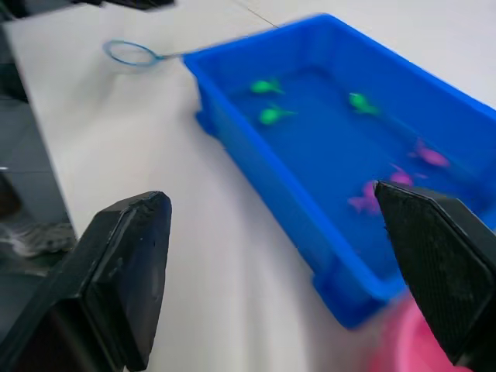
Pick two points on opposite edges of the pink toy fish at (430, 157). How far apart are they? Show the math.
Physical size ≈ 3.3 cm
Opposite edges: (415, 148), (445, 167)
Size in the image = √((445 − 415)² + (167 − 148)²) = 36 px
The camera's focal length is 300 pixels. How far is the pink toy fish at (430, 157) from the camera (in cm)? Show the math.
Distance from the camera = focal length × physical size ÷ size in the image = 300 × 3.3 ÷ 36 = 27.5 cm
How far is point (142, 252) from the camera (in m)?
0.067
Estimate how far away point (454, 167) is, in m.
0.286
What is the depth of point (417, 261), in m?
0.076
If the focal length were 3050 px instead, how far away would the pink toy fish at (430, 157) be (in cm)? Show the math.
Distance from the camera = focal length × physical size ÷ size in the image = 3050 × 3.3 ÷ 36 = 279.6 cm
